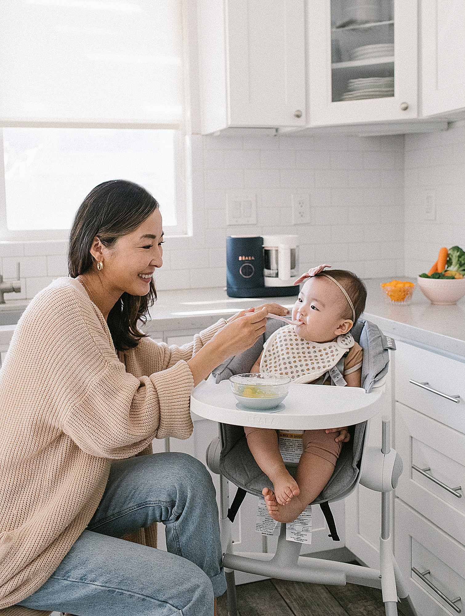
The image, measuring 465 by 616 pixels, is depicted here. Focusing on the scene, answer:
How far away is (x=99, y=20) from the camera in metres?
2.70

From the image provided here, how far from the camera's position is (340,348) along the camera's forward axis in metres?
1.65

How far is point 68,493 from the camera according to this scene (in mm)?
1356

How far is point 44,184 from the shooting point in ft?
8.96

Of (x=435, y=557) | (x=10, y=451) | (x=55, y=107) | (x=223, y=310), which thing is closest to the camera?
(x=10, y=451)

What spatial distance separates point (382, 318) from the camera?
2.06m

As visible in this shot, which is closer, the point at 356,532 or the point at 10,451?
the point at 10,451

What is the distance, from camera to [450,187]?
2795 millimetres

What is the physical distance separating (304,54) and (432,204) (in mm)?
925

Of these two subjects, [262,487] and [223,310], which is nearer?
[262,487]

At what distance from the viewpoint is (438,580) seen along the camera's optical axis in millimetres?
1885

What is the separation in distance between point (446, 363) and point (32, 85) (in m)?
2.02

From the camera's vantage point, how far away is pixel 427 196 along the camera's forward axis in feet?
9.72

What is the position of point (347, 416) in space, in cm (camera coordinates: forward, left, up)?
(125, -23, -22)

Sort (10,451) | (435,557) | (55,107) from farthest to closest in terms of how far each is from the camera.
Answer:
(55,107) > (435,557) > (10,451)

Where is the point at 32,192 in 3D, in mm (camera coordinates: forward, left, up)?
(2721, 873, 504)

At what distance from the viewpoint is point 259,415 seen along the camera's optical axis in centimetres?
125

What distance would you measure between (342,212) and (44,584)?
2.26 m

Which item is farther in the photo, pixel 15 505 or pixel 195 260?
pixel 195 260

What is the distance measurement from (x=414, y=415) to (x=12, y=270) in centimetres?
171

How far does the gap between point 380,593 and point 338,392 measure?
1221 millimetres

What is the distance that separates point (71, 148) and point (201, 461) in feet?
4.88

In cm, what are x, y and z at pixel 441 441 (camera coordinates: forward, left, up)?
(182, -61, -39)
